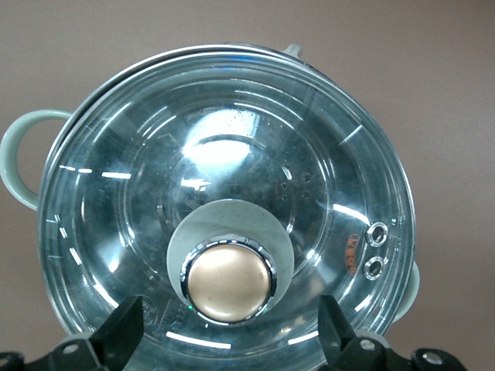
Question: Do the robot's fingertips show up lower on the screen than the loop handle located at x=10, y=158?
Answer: yes

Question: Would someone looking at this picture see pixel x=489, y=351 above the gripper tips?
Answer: no

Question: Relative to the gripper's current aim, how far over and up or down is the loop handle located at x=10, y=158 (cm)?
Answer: left 14.9, up 8.0

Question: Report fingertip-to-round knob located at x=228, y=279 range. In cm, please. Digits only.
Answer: 3.4

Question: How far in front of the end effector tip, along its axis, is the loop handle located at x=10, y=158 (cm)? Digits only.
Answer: 4.1

